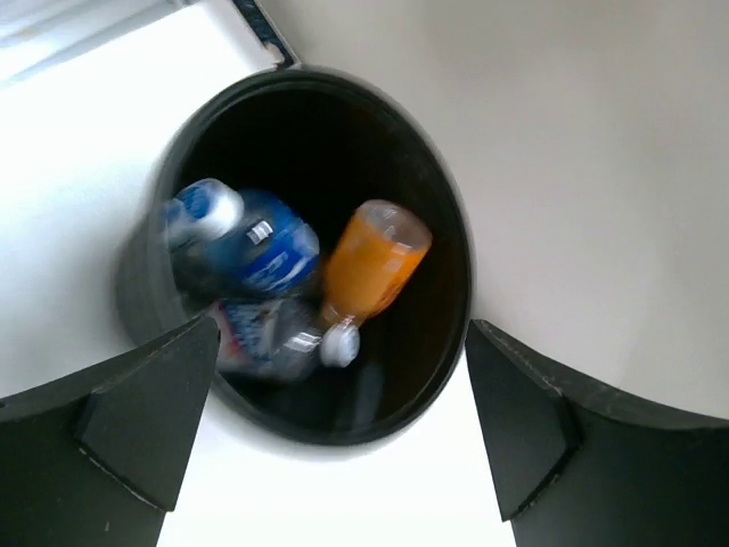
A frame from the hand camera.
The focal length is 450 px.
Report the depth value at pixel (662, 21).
37 cm

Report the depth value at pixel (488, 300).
74 cm

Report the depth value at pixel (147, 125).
47 cm

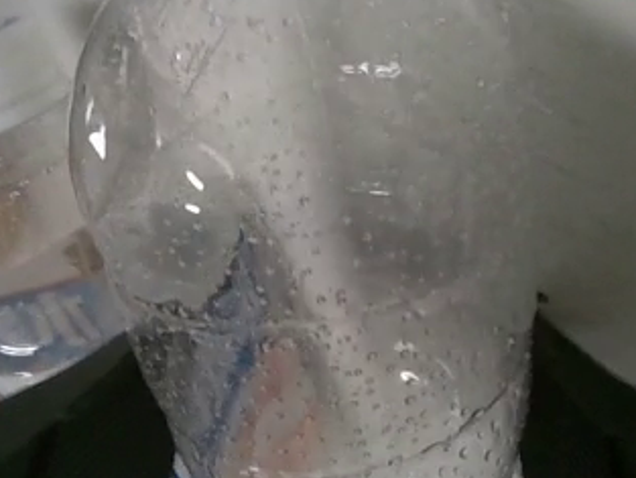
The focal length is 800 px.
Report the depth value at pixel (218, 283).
10 cm

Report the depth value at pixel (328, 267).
9 cm

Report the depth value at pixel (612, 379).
10 cm

